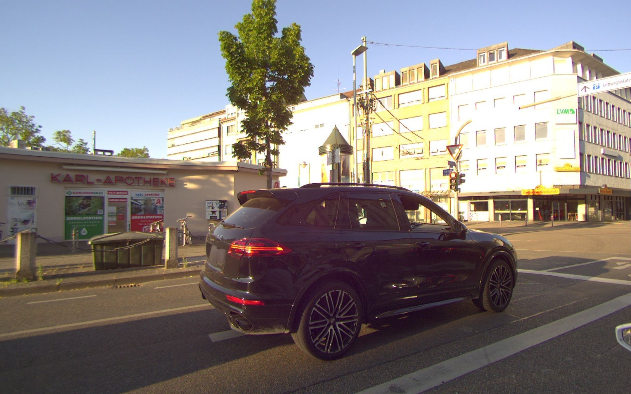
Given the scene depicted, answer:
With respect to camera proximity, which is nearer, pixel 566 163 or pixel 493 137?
pixel 566 163

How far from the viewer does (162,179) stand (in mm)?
17322

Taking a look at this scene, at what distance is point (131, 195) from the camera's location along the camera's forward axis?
16720 mm

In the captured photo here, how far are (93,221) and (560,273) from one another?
729 inches

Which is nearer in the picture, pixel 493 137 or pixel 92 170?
pixel 92 170

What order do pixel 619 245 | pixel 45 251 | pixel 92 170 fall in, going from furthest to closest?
pixel 92 170 → pixel 619 245 → pixel 45 251

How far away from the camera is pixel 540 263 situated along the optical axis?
8.29 meters

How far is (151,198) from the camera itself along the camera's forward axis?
17.2 metres

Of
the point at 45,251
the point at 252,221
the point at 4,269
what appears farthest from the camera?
the point at 45,251

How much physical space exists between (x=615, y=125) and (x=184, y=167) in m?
47.9

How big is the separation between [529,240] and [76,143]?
43.0m

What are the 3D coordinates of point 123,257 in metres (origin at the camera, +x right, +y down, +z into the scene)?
(-5.02, 1.45, 8.36)

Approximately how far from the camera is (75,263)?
8553 millimetres

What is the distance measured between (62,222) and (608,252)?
70.7 feet

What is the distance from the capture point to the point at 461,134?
39.3 meters

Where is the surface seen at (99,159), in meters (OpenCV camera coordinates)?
(-10.62, -1.88, 15.69)

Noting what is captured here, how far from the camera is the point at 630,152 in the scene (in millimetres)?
34458

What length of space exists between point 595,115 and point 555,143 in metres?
8.36

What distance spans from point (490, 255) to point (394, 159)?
37.3m

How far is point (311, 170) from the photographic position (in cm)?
4855

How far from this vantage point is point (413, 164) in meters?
39.8

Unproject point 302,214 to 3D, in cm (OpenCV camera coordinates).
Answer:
(-15, 14, 315)

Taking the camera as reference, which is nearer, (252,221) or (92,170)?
(252,221)
